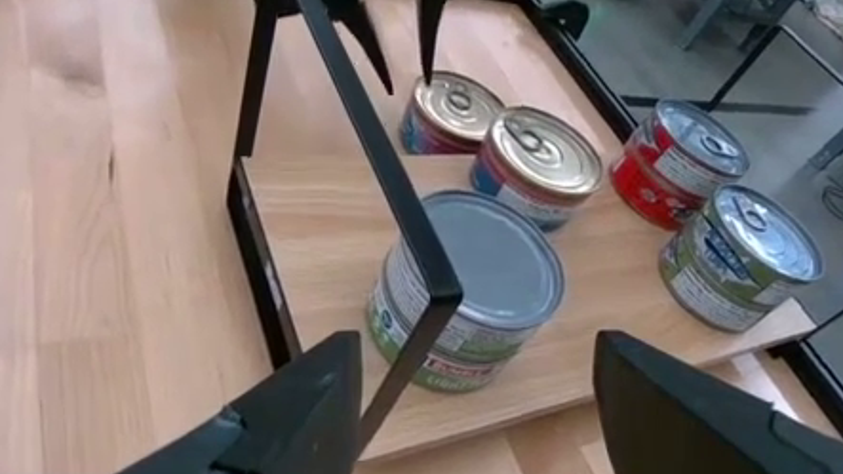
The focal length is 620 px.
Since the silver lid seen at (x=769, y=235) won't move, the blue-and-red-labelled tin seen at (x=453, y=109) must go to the right in the image to meet it.
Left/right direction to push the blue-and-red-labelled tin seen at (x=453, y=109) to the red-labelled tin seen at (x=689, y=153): right.
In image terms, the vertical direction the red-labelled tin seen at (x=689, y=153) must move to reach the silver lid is down.
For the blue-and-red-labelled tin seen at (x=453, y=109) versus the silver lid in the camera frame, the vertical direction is up.
